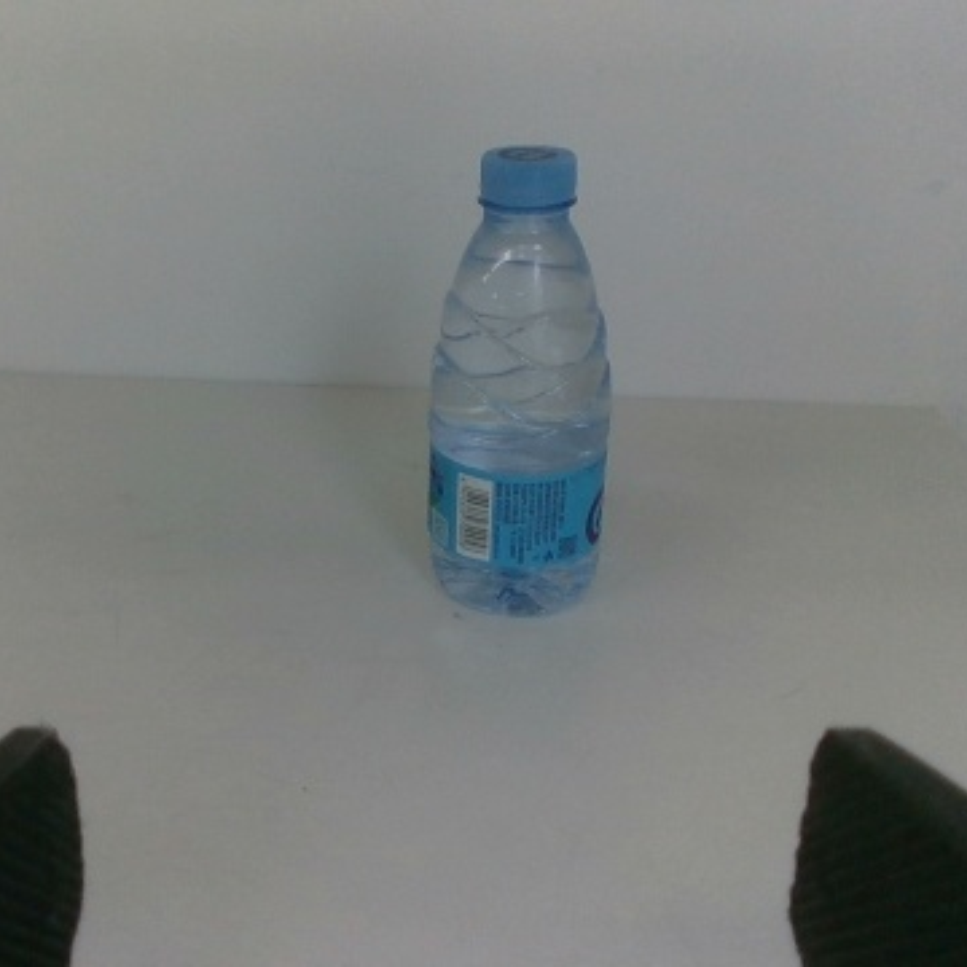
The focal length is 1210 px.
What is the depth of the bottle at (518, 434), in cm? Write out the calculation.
Actual size ≈ 16.4 cm
Edges: (508, 613), (535, 150)
Apparent size = √((535 − 508)² + (613 − 150)²) = 464 px
Depth = focal length × actual size / apparent size = 1210 × 16.4 / 464 = 42.8 cm
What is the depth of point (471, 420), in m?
0.420
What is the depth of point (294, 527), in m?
0.515
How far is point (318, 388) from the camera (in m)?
0.659
